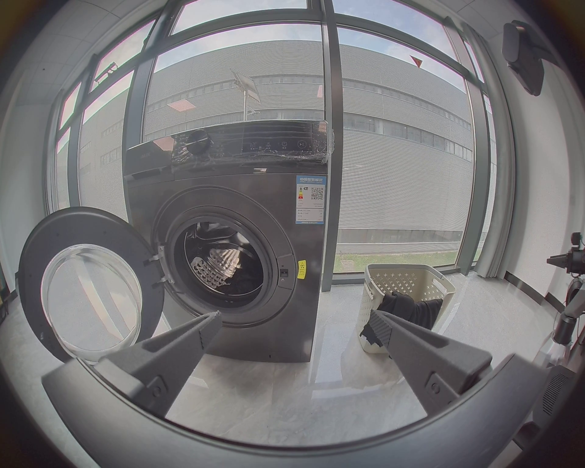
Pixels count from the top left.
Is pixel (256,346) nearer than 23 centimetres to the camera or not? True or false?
False
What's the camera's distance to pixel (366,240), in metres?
1.087
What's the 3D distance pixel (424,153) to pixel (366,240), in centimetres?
81.3
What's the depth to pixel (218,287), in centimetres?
54.8
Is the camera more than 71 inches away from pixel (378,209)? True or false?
False
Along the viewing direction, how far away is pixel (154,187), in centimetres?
33.9
